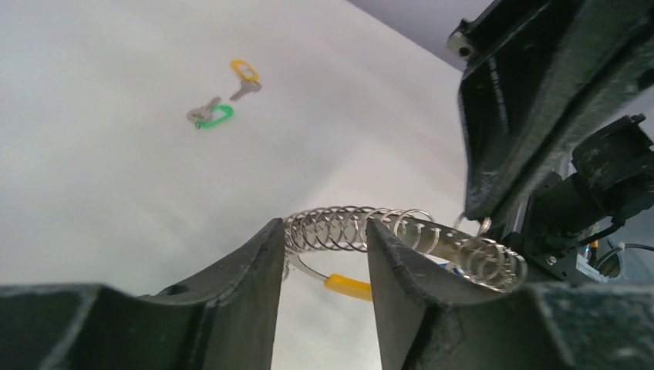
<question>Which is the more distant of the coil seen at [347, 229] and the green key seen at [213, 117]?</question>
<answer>the green key</answer>
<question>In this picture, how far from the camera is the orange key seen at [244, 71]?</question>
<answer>18 in</answer>
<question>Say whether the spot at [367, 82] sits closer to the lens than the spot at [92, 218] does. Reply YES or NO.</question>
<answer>NO</answer>
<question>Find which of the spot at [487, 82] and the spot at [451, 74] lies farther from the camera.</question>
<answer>the spot at [451, 74]</answer>
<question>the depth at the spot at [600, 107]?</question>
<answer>5 in</answer>
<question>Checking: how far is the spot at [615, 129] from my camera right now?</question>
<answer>14 in</answer>
